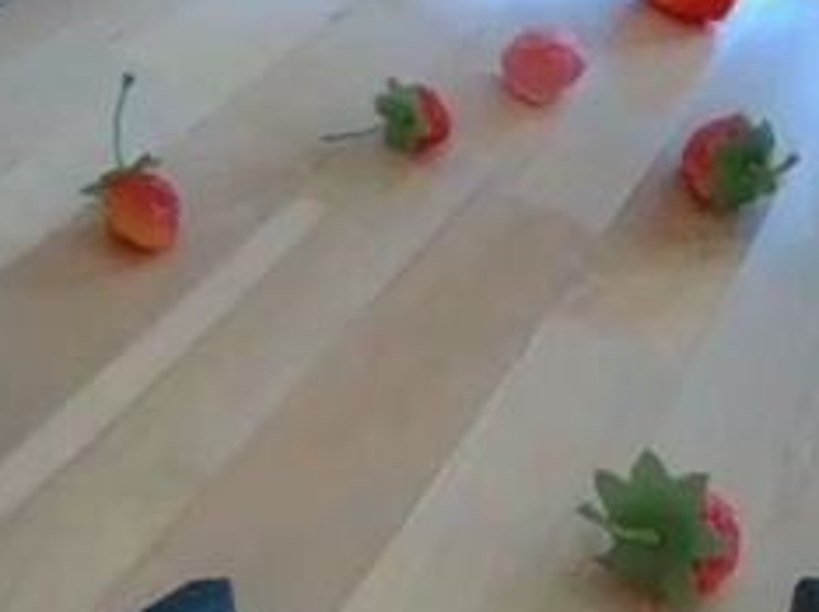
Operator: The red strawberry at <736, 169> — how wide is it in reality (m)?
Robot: Roughly 0.034 metres.
